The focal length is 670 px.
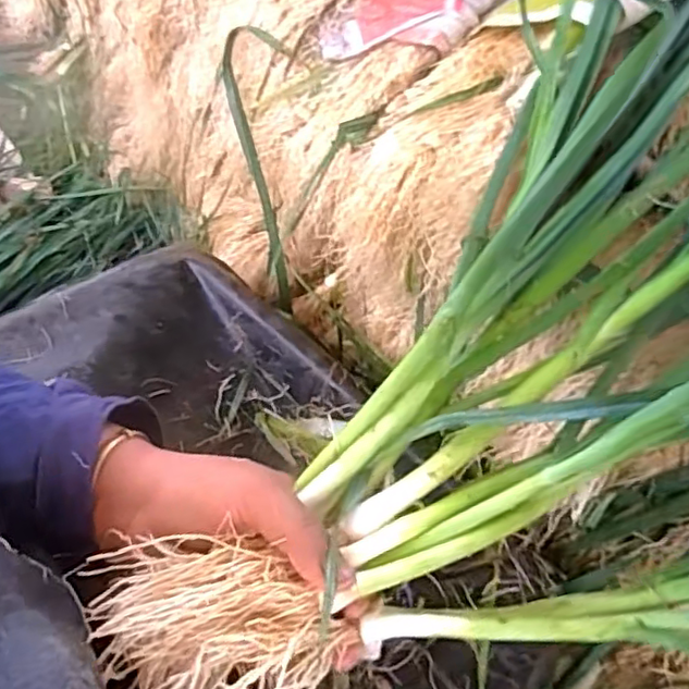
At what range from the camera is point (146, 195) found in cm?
102.5

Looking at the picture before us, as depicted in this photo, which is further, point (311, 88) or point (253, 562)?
point (311, 88)

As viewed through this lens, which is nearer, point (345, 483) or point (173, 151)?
point (345, 483)

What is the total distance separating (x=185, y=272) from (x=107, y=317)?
0.086m

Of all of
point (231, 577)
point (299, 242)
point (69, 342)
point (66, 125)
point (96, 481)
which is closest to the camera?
point (231, 577)

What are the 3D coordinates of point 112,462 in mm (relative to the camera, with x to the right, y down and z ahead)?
(-114, 57, 325)

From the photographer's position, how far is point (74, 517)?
31.7 centimetres

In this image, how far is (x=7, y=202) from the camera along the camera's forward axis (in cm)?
104.1

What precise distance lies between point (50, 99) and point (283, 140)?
910 mm

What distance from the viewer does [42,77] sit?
4.451 feet

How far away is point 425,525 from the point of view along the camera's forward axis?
324 millimetres

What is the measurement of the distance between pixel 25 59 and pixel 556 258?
57.17 inches

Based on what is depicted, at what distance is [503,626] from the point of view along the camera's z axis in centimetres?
32.1

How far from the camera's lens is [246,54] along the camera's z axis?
2.273 feet

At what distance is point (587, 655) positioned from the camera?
0.532 metres

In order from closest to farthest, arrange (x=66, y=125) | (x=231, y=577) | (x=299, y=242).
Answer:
(x=231, y=577)
(x=299, y=242)
(x=66, y=125)

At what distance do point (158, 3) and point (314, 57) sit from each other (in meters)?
0.253

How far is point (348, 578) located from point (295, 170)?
0.489m

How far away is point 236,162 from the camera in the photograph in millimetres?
875

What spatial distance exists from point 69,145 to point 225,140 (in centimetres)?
57.1

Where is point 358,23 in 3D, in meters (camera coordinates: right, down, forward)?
(0.013, -0.307, 0.621)

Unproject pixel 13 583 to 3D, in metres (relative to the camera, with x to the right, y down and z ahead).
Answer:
(-0.128, 0.093, 0.258)

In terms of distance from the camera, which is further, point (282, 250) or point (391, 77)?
point (282, 250)
